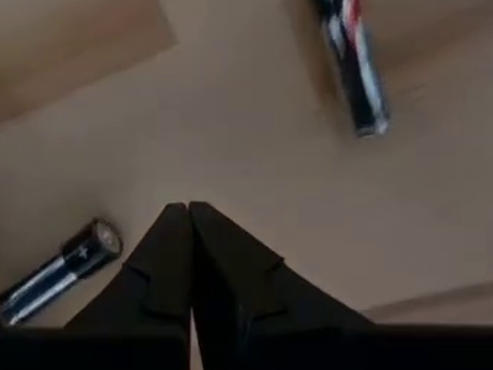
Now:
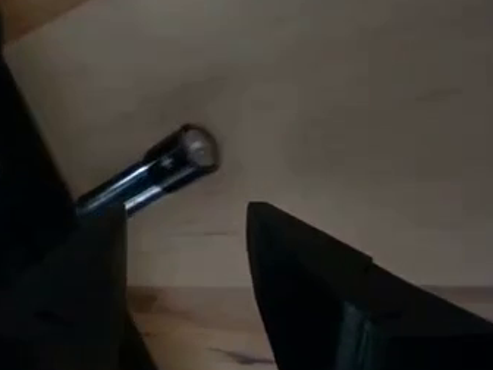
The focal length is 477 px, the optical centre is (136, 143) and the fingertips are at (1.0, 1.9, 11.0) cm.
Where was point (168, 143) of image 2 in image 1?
[81, 235]
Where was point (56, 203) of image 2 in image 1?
out of view
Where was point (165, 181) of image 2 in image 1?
[80, 269]
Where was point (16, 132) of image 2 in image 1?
out of view
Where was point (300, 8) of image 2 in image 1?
[173, 128]
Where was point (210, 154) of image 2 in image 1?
[117, 242]
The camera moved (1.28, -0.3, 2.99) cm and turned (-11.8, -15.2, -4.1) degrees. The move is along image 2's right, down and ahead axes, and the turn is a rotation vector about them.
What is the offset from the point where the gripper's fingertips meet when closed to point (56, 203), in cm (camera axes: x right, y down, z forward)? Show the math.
In image 1: out of view, so can't triangulate
Depth ~ 15.7 cm
Right of the camera = (x - centre x) * depth / focal length = (56 - 136) * 15.7 / 477 = -2.6 cm
Down from the camera = (y - centre y) * depth / focal length = (203 - 143) * 15.7 / 477 = 2.0 cm
Offset = (right, down, depth) - fingertips = (-2.6, 2.0, 15.7) - (1.0, 1.9, 11.0) = (-3.6, 0.1, 4.7) cm
Between the fingers? no
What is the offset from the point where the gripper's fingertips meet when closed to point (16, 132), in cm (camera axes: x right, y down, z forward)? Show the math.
In image 1: out of view, so can't triangulate
Depth ~ 14.9 cm
Right of the camera = (x - centre x) * depth / focal length = (16 - 136) * 14.9 / 477 = -3.7 cm
Down from the camera = (y - centre y) * depth / focal length = (132 - 143) * 14.9 / 477 = -0.3 cm
Offset = (right, down, depth) - fingertips = (-3.7, -0.3, 14.9) - (1.0, 1.9, 11.0) = (-4.7, -2.2, 3.9) cm
Between the fingers? no
